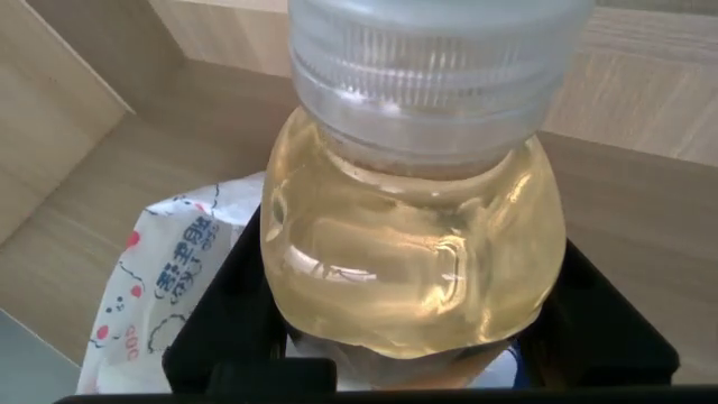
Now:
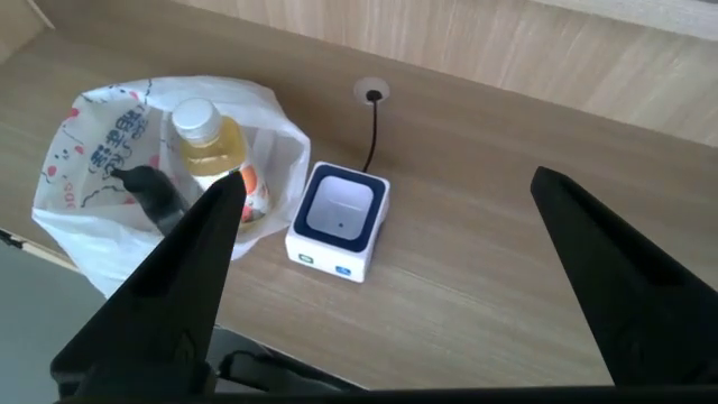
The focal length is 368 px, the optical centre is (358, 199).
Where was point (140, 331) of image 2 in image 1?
on the gripper
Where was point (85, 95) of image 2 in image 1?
[150, 209]
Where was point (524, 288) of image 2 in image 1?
out of view
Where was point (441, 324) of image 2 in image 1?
out of view
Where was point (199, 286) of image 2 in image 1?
on the gripper
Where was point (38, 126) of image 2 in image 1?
[112, 229]
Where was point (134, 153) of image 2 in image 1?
[204, 267]
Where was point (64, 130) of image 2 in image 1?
[122, 266]
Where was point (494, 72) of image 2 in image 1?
[673, 131]
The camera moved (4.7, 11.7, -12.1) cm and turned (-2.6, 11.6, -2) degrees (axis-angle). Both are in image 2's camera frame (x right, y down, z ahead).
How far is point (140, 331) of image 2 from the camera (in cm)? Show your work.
In image 1: it moves with the camera, so can't triangulate
Depth by eye: about 6.5 cm
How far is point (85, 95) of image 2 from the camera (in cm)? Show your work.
In image 1: (150, 209)
Lens distortion: small
Corrected for the turn = (150, 209) rotated by (2.6, -11.6, 2) degrees = (37, 183)
Parallax in y = 183 - 95 = 88 px
Pixels from centre = 183 - 199 = -16 px
Depth = (focal length * move down - pixels from centre * move ahead) / parallax = (368 * 11.7 - (-16) * (-12.1)) / 88 = (4305.6 - 193.6) / 88 = 4112 / 88 = 46.7 cm
